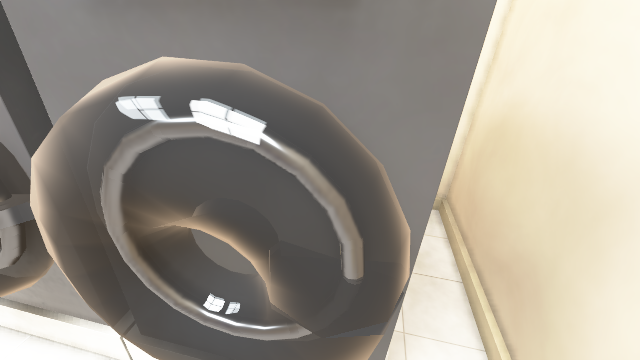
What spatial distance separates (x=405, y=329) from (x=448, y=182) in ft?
3.104

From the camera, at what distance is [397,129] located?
1.171ft

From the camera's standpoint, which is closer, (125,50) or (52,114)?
(125,50)

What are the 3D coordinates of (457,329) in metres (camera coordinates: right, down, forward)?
(0.502, 0.545, 0.978)

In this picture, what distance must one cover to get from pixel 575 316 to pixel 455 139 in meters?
1.032

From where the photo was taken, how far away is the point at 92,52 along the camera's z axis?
39.5 centimetres

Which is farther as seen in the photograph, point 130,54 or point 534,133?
point 534,133

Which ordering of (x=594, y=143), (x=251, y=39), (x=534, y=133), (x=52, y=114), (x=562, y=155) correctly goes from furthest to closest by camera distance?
1. (x=534, y=133)
2. (x=562, y=155)
3. (x=594, y=143)
4. (x=52, y=114)
5. (x=251, y=39)

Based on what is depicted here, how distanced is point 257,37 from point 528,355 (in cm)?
102.8

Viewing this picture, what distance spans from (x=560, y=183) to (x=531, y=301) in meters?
0.345

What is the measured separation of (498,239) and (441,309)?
34.5 centimetres

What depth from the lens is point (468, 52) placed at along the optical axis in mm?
302

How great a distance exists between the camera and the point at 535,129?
2.858 ft

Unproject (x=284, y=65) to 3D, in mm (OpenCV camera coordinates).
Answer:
(-46, -149, 349)

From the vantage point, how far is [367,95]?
34.5cm

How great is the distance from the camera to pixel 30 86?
508 millimetres

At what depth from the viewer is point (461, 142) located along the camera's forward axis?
1.485 meters

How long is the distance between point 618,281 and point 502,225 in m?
0.454

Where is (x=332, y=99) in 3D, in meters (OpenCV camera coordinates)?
(0.017, -0.107, 0.356)

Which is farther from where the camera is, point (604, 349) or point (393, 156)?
point (604, 349)

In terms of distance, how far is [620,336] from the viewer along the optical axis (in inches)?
20.22

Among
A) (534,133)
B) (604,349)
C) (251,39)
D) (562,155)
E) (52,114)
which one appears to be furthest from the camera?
(534,133)

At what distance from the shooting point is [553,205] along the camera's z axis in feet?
2.429
